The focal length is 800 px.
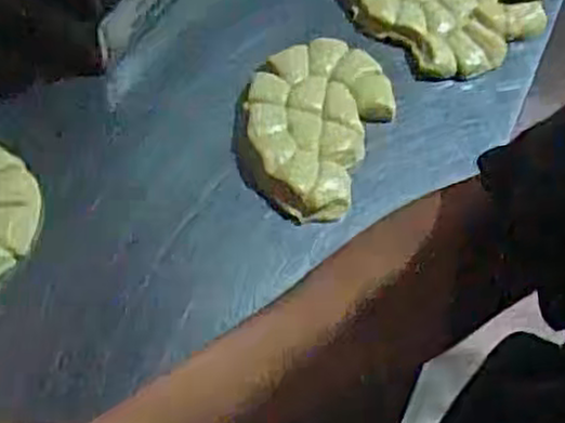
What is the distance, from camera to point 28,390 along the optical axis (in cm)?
57.7

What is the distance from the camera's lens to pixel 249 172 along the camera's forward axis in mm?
637

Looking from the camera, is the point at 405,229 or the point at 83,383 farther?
the point at 83,383

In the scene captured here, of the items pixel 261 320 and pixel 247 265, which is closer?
pixel 261 320

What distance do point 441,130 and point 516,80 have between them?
0.105 metres

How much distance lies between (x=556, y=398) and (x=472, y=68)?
0.382 m

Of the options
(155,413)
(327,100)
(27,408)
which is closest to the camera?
(155,413)

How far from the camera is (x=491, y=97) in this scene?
2.358ft

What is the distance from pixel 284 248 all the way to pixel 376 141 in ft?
0.415

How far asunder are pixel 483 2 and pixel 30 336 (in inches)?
20.11

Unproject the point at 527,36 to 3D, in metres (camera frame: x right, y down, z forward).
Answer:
(0.236, -0.169, 0.760)

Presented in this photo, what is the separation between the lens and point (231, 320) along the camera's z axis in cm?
59.4

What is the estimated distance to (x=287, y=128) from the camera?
0.662 metres

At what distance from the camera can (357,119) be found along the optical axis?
0.675m

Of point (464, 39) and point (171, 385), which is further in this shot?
point (464, 39)

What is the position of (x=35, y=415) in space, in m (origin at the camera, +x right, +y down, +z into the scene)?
(-0.175, 0.145, 0.577)

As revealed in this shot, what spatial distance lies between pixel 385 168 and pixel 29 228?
0.282 meters

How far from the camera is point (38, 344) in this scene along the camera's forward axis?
23.09 inches

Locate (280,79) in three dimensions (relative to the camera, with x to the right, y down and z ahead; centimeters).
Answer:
(-0.1, -11.5, 69.2)

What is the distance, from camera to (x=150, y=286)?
0.594 metres

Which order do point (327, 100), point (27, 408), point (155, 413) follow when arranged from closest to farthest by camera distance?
point (155, 413) < point (27, 408) < point (327, 100)

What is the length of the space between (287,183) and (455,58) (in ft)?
0.685

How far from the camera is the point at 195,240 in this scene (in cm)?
61.2
